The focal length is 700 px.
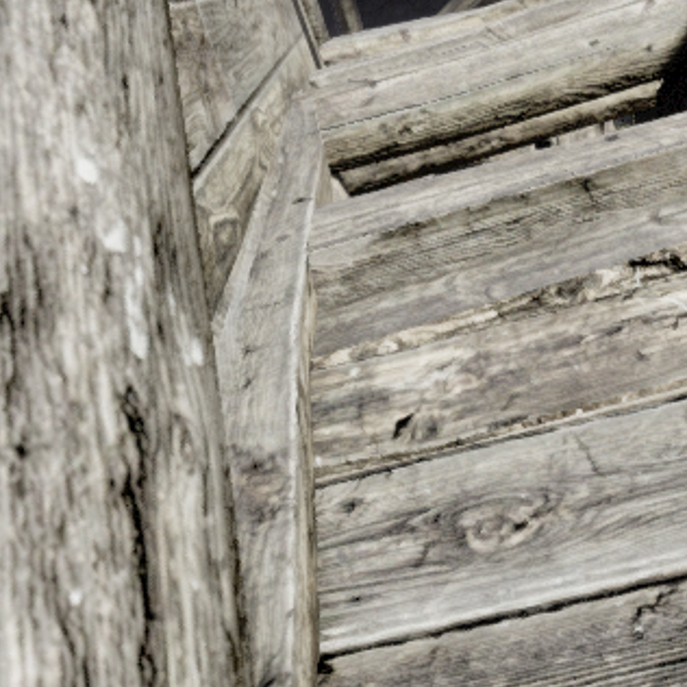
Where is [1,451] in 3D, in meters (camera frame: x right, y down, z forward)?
(-0.19, 0.06, 0.40)

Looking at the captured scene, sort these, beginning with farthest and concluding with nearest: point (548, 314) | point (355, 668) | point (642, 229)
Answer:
point (642, 229) → point (548, 314) → point (355, 668)

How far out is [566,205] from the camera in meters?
1.90

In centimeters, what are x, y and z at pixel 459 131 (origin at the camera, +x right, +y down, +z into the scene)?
(67, -113, 413)

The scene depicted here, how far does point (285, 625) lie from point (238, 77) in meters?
2.35

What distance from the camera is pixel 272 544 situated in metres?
0.90

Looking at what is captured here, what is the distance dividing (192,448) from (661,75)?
168 inches

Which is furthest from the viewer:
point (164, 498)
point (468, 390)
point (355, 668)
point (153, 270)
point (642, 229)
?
point (642, 229)

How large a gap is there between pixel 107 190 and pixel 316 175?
206 cm

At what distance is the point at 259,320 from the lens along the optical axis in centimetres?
160

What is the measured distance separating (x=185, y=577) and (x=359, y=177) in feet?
17.9

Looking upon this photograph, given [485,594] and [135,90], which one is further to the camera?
[485,594]

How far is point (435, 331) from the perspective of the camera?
168 cm

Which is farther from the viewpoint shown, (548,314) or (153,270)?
(548,314)

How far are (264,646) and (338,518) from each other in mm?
486

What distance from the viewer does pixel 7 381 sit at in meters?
0.43

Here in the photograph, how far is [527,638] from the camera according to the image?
87 centimetres

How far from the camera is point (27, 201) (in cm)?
51

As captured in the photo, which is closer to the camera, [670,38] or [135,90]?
[135,90]

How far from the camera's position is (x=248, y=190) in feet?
7.69

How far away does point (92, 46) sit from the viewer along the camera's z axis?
0.65 metres

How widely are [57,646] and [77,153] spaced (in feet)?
1.19

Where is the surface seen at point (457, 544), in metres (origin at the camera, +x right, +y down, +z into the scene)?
(0.18, 0.32, 1.07)
